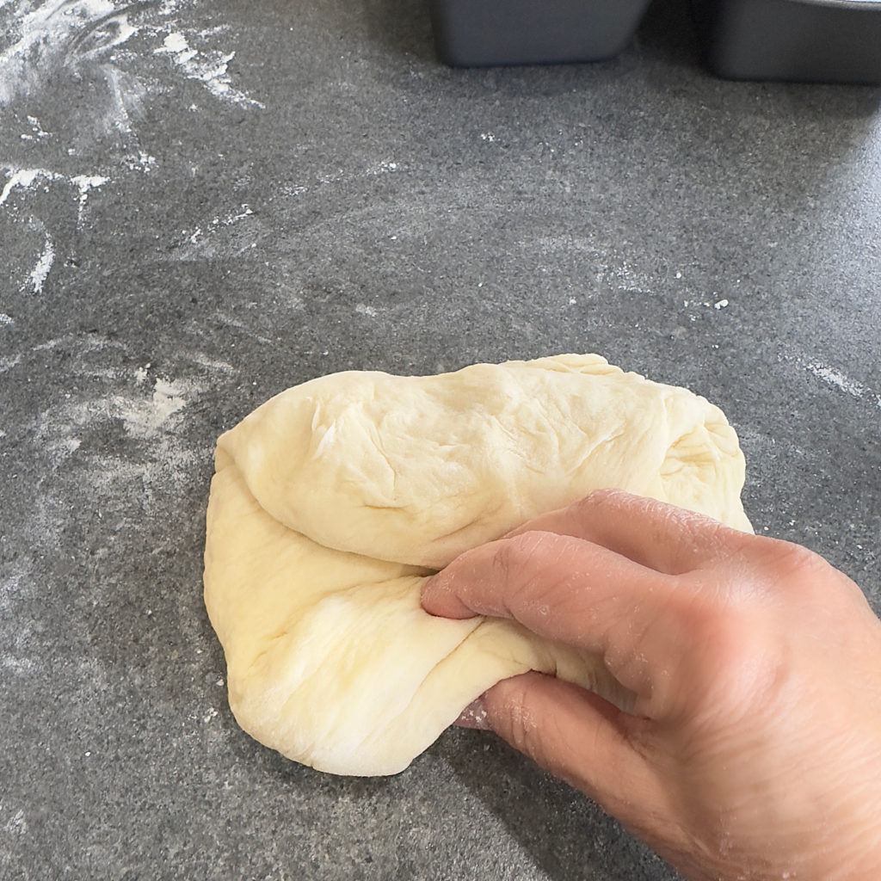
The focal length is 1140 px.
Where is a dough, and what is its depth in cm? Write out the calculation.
Pixel: (407, 518)
Endpoints: (226, 659), (667, 386)
Apparent size = sqrt((667 - 226)**2 + (659 - 386)**2) = 519 px
Actual size ~ 17.0 cm
Depth = focal length * actual size / apparent size = 1140 * 17.0 / 519 = 37.3 cm
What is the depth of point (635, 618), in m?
0.31
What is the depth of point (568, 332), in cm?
48.8
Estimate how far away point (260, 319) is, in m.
0.48
